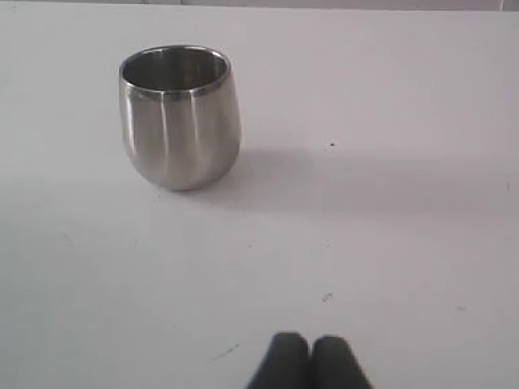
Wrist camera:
the small steel cup at (197, 116) grip opening	71 mm
depth of the small steel cup at (197, 116)	396 mm
